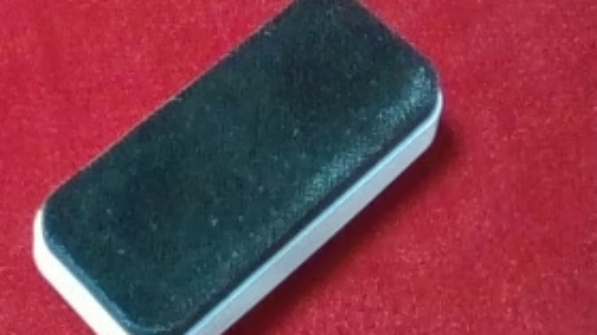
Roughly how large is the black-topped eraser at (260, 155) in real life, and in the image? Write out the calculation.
Physical size ≈ 12.6 cm
Edges: (79, 313), (396, 37)
Size in pixels = √((396 - 79)² + (313 - 37)²) = 420 px
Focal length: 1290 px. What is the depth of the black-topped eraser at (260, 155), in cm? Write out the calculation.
Depth = focal length × physical size / size in pixels = 1290 × 12.6 / 420 = 38.7 cm
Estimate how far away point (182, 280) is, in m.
0.350
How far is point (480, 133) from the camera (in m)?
0.412
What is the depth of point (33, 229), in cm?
39.1
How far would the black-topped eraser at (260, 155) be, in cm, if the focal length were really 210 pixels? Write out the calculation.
Depth = focal length × physical size / size in pixels = 210 × 12.6 / 420 = 6.3 cm
